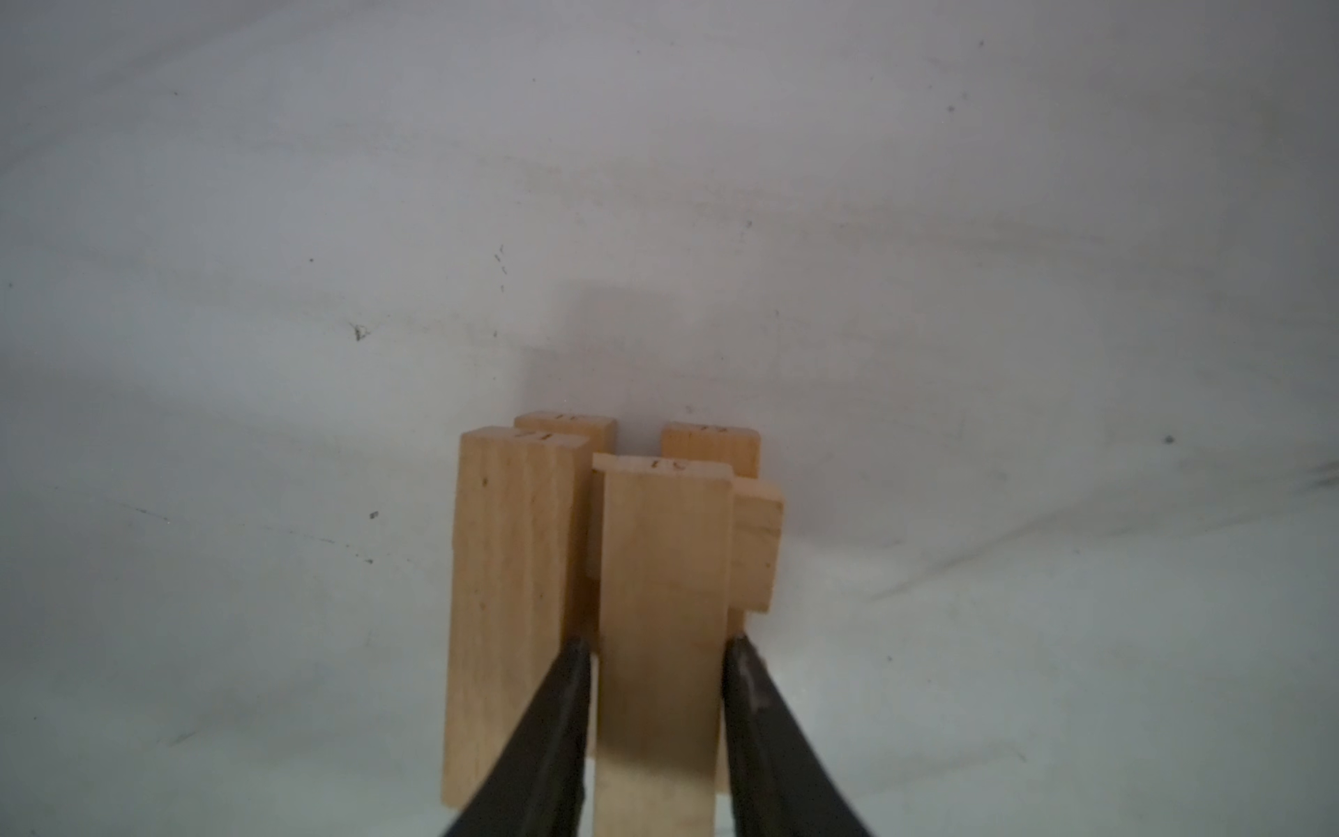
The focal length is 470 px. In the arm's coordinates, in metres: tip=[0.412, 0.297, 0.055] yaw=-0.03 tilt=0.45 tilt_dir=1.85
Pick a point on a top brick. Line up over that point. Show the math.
Top brick: at (663, 566)
Spot straight below the gripper: (648, 662)
Gap right in the picture ≈ 0.003 m
Gap up in the picture ≈ 0.021 m
Picture right, in the arm's axes = (cos(yaw), sin(yaw)) = (cos(-0.03), sin(-0.03)) = (1.000, -0.030)
Picture up, in the arm's axes = (-sin(yaw), cos(yaw)) = (0.030, 1.000)
Move = gap right × picture right + gap up × picture up = 0.003 × (1.000, -0.030) + 0.021 × (0.030, 1.000) = (0.004, 0.021) m
Target = tip + move = (0.412, 0.297) + (0.004, 0.021) = (0.416, 0.318) m
Distance to move = √(0.004² + 0.021²) = 0.021 m
Lined up before the move (within 0.02 m)? 0.021 ≥ 0.02, so no
